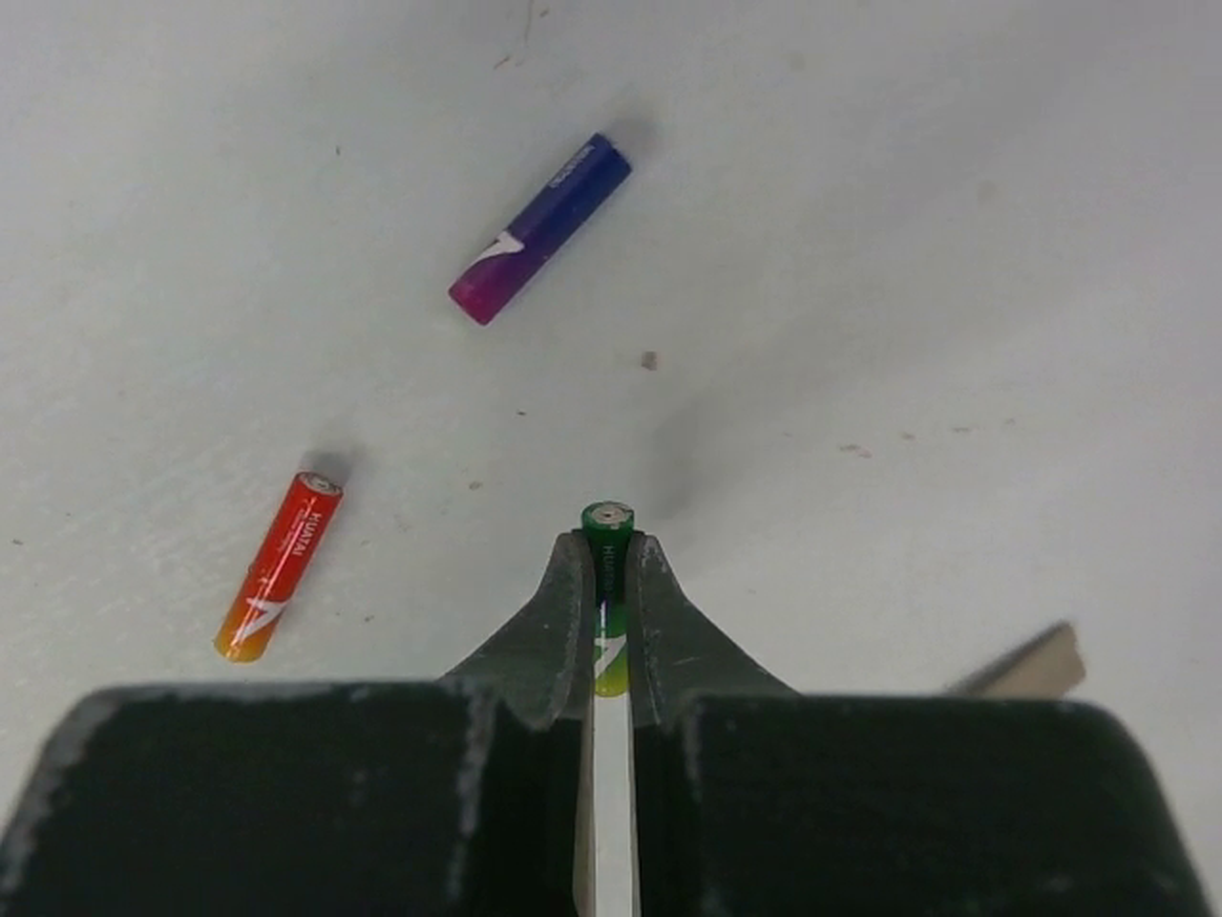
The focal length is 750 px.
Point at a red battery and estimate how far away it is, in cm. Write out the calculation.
Position in the image: (312, 501)
Opposite edges: (231, 660), (323, 476)
Span in the image = √((323 - 231)² + (660 - 476)²) = 206 px
True span ≈ 4.4 cm
Depth = focal length × true span / span in the image = 750 × 4.4 / 206 = 16.0 cm
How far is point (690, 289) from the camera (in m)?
0.162
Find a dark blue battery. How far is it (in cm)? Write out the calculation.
Position in the image: (596, 170)
Opposite edges: (464, 310), (616, 149)
Span in the image = √((616 - 464)² + (310 - 149)²) = 221 px
True span ≈ 4.2 cm
Depth = focal length × true span / span in the image = 750 × 4.2 / 221 = 14.3 cm
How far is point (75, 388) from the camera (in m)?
0.142
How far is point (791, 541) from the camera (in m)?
0.189
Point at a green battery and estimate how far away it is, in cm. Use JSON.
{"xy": [608, 520], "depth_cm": 13.9}
